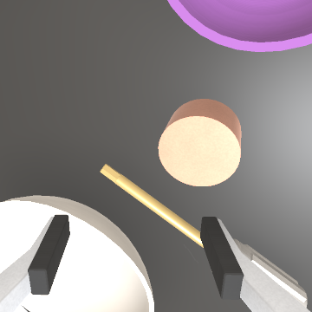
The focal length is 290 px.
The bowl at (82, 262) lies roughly 0.095 m from the fingertips.
